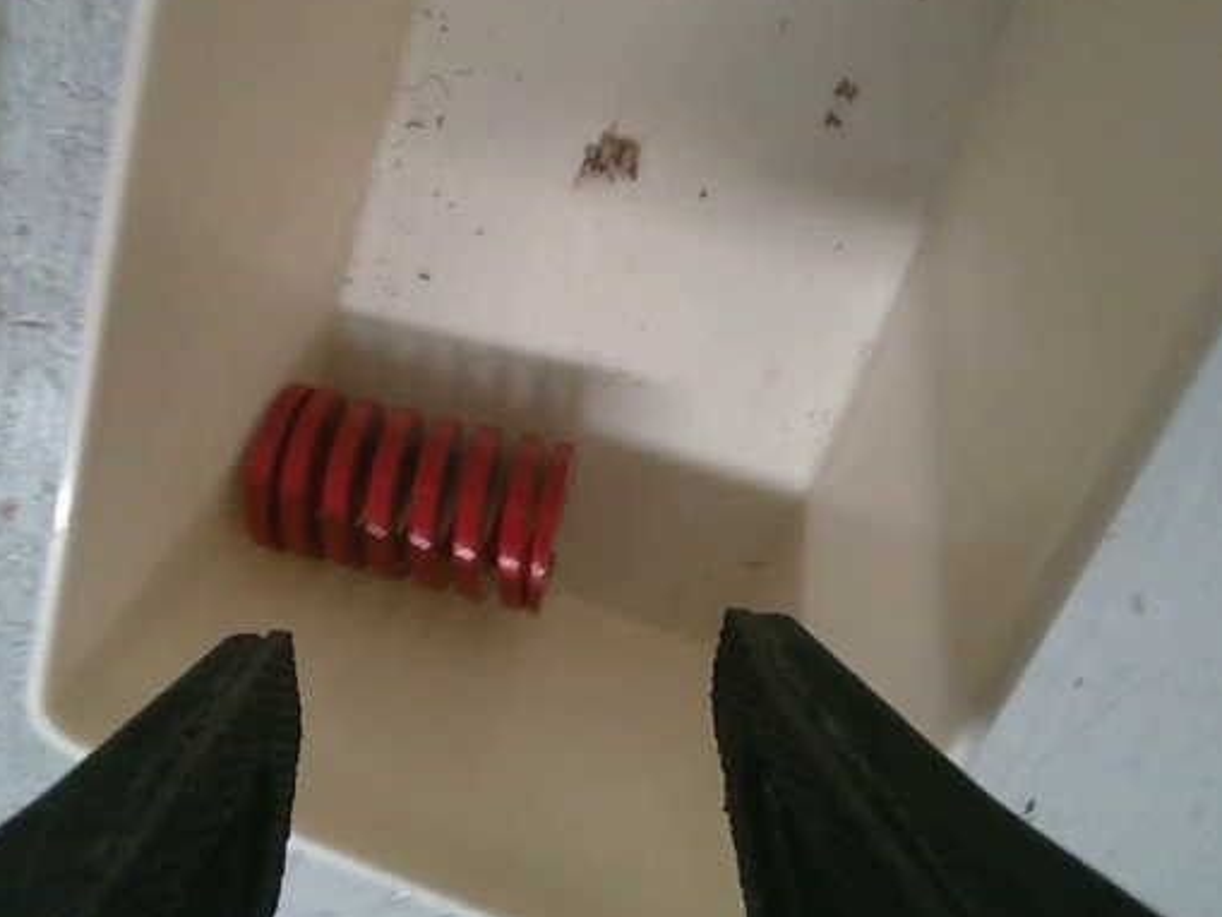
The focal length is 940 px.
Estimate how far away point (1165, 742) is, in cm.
16.5
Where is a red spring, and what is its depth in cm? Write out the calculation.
Position in the image: (356, 483)
Edge pixels: (247, 459), (554, 528)
Size in the image = √((554 − 247)² + (528 − 459)²) = 315 px
True size ≈ 5.2 cm
Depth = focal length × true size ÷ size in the image = 940 × 5.2 ÷ 315 = 15.5 cm
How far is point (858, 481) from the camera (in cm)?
14.6
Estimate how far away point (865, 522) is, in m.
0.138
